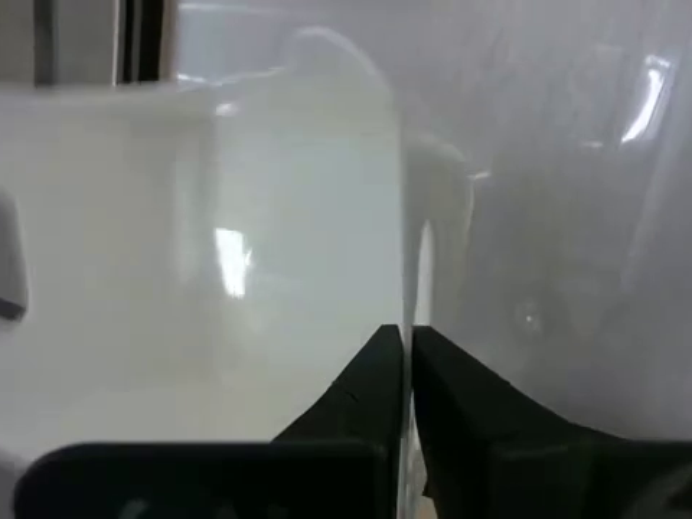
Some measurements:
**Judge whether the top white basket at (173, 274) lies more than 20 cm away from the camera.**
Yes

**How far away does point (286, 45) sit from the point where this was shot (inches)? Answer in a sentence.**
Measured from the camera, point (286, 45) is 11.9 in away.

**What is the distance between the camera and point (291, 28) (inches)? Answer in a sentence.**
From the viewpoint of this photo, point (291, 28) is 11.8 in away.

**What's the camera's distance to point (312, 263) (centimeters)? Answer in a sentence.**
The z-distance from the camera to point (312, 263) is 30.3 cm.

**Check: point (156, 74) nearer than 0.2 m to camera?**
No

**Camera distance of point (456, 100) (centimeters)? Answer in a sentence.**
Point (456, 100) is at a depth of 27.6 cm.

